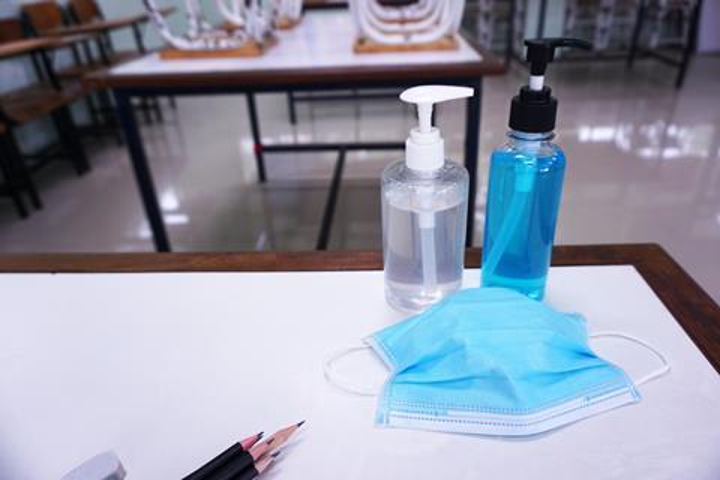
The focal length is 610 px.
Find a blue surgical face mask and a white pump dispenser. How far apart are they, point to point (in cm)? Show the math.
Blue surgical face mask: at (494, 366), depth ≈ 41.0 cm
White pump dispenser: at (425, 212), depth ≈ 47.4 cm
Offset across the image ≈ 11.3 cm
Depth offset = 47.4 - 41.0 = 6.4 cm
Distance = √(offset across the image² + depth offset²) = √(11.3² + 6.4²) = 13.0 cm
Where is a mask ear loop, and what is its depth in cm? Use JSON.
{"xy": [642, 344], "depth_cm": 44.8}
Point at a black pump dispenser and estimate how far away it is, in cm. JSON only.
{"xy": [536, 92], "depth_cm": 42.3}
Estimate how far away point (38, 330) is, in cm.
49.6
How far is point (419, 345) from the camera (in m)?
0.437
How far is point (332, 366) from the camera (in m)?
0.445
